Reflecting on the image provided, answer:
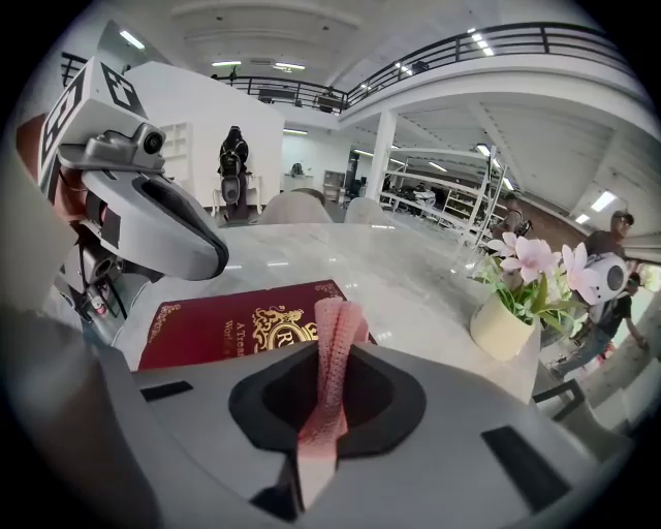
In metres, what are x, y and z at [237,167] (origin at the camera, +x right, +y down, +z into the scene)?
(-1.560, -1.538, 2.062)

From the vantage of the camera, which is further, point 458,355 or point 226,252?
point 458,355

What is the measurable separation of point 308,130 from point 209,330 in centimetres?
583.6

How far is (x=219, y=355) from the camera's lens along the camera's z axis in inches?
4.02

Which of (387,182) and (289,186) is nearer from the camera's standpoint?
(387,182)

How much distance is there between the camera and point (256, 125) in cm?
223.2

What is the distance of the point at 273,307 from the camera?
0.158 meters

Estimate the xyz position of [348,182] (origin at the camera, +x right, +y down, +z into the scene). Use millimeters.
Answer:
(537, -2830, 5118)

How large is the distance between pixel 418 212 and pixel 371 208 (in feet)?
16.149

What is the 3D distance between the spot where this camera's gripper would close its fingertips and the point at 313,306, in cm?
6.4

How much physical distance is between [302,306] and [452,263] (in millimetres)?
517

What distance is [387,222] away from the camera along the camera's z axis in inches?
41.45

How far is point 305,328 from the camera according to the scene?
0.471ft

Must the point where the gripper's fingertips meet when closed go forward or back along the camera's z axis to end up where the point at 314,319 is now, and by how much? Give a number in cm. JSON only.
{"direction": "forward", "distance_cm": 4.7}

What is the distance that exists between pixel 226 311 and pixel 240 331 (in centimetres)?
3.1

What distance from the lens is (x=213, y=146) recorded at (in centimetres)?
215.8

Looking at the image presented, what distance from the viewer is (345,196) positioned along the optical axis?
5.357m

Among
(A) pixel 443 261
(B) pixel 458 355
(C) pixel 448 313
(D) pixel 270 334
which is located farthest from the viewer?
(A) pixel 443 261

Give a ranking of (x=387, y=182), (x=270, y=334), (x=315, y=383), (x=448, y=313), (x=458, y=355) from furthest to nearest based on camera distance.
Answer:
(x=387, y=182), (x=448, y=313), (x=458, y=355), (x=270, y=334), (x=315, y=383)

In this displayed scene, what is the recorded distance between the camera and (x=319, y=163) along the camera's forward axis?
4724mm

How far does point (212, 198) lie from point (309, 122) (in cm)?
323.9

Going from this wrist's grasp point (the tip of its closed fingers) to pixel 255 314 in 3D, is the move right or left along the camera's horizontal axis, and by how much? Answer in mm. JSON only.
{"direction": "left", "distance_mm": 73}

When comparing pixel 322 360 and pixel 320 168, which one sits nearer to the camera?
pixel 322 360

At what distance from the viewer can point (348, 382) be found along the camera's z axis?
3.09 inches

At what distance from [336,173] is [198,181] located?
4104 millimetres

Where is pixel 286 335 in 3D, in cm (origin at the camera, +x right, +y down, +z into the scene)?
(-4.3, 6.7, 13.3)

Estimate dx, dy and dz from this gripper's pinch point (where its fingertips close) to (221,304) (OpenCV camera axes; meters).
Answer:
(-0.116, -0.007, 0.040)
